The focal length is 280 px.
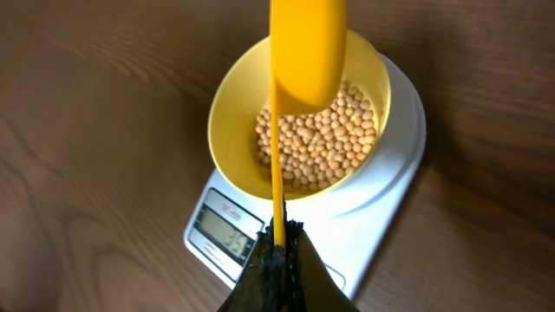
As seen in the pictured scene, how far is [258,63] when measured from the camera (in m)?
0.208

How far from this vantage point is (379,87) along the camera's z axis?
0.166 m

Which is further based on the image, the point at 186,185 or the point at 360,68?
the point at 186,185

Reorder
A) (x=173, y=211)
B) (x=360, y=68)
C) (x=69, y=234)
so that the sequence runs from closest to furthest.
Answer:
(x=360, y=68) < (x=173, y=211) < (x=69, y=234)

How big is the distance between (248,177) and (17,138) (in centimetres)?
57.7

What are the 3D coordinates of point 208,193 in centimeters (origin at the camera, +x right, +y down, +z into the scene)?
(-6.1, 3.6, 25.8)

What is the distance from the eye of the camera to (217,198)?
252 millimetres

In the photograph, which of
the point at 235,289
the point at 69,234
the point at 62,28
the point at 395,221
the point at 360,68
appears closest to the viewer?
the point at 235,289

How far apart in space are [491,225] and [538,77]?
0.108 meters

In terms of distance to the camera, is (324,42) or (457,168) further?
(457,168)

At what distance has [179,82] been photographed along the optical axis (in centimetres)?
36.4

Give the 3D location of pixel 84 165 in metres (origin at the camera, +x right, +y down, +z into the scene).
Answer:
(-0.273, 0.015, 0.401)

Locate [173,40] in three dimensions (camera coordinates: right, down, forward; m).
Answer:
(-0.147, -0.165, 0.403)

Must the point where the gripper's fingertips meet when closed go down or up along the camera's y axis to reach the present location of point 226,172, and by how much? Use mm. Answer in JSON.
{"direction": "up", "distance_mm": 23}

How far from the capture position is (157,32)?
42.9cm

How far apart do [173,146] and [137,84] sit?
14.6 cm

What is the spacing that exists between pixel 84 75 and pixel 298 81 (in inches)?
20.27

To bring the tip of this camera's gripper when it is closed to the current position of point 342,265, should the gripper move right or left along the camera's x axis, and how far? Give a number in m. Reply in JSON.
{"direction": "right", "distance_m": 0.045}

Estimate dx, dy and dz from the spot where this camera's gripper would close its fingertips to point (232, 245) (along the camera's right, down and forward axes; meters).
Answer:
(-0.035, 0.041, 0.140)

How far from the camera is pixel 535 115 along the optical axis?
18.5 cm

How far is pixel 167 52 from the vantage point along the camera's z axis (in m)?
0.399

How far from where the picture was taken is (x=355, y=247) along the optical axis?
0.615 ft

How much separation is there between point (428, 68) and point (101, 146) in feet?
1.355

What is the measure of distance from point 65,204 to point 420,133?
0.448 metres

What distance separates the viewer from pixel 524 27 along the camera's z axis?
0.674ft

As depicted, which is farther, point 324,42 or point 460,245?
point 460,245

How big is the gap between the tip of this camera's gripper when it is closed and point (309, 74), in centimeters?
7.6
